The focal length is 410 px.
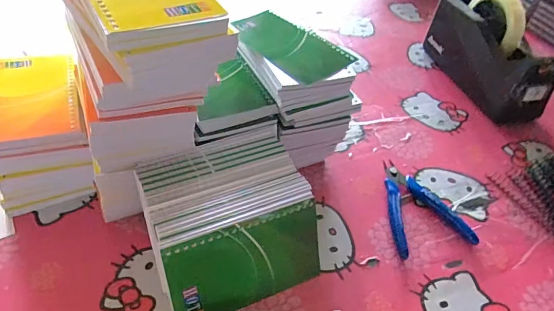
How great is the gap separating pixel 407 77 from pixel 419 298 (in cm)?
36.4

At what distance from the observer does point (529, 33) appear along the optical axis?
772mm

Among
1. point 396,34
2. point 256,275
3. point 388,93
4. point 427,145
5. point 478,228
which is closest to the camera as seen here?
point 256,275

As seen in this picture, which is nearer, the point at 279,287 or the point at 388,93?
the point at 279,287

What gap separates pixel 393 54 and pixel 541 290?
409 millimetres

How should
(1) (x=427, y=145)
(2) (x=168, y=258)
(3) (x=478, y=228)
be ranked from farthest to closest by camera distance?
(1) (x=427, y=145), (3) (x=478, y=228), (2) (x=168, y=258)

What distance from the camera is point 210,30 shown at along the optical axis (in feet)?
0.897

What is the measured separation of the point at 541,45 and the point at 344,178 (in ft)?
1.780

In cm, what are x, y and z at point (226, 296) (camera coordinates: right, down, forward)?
(-4.1, 11.3, 32.6)

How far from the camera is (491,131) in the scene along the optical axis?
0.541 meters

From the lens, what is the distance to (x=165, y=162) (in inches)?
13.65

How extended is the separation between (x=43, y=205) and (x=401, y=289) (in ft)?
1.127

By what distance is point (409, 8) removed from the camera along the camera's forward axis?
78.7 centimetres

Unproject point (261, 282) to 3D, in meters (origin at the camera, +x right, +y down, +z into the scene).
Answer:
(-0.013, 0.106, 0.340)

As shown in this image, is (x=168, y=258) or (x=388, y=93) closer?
(x=168, y=258)

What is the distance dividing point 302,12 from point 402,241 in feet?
1.580

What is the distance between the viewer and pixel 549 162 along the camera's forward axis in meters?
0.492

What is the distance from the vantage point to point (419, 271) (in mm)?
382

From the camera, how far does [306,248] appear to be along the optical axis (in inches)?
13.86

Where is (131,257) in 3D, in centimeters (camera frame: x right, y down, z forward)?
(-13.0, 9.1, 36.0)

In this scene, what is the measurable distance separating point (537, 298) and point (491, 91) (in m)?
0.283

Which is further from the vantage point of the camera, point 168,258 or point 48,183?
point 48,183

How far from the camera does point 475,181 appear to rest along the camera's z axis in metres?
0.474
